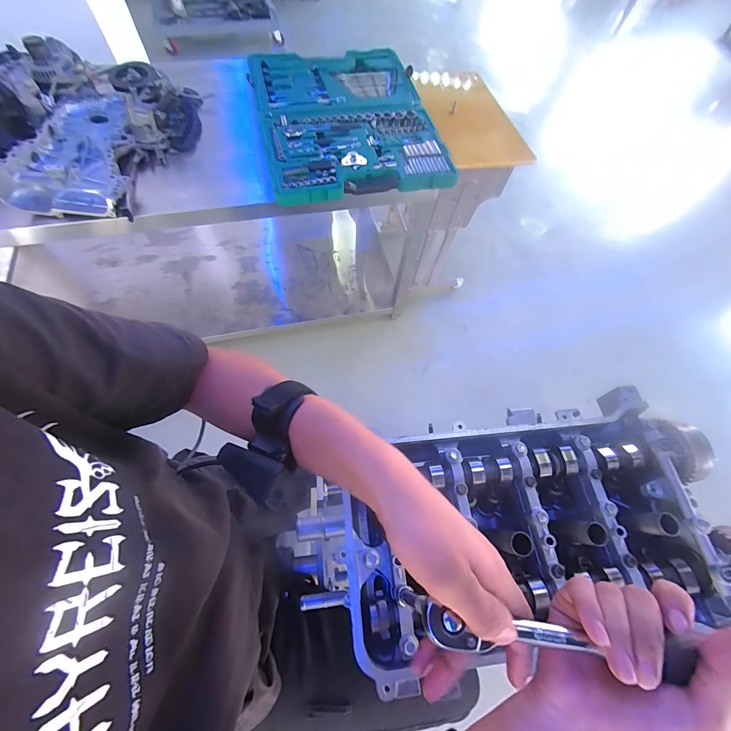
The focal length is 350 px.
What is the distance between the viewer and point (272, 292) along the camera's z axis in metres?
1.631

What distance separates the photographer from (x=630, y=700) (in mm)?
207

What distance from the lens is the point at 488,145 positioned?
1.478 m

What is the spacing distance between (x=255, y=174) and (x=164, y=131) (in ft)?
0.963

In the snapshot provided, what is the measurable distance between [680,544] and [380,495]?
1.435ft

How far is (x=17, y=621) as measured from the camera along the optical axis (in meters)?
0.153

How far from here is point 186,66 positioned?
1260 mm

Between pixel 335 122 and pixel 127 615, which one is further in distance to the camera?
pixel 335 122

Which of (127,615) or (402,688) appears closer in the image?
(127,615)

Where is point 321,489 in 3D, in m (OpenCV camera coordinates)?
(-0.087, 0.243, 0.692)

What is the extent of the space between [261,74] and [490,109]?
2.839ft

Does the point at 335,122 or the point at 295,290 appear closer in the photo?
the point at 335,122

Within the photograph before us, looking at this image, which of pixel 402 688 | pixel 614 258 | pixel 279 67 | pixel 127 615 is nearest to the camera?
pixel 127 615

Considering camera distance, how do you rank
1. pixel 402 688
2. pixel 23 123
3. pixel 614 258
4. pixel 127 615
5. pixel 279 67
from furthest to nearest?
pixel 614 258, pixel 279 67, pixel 23 123, pixel 402 688, pixel 127 615

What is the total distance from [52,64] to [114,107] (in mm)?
178

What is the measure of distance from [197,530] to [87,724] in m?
0.161

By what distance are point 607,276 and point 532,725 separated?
2402mm

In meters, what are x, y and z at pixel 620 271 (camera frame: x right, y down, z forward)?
(1.523, -0.559, 2.099)

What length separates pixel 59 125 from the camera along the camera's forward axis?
98.9 centimetres

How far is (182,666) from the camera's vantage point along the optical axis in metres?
0.244

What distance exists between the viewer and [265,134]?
1.110m

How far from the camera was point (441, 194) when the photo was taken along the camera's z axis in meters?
1.293

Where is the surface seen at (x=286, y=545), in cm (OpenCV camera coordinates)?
(-14.7, 33.8, 65.8)
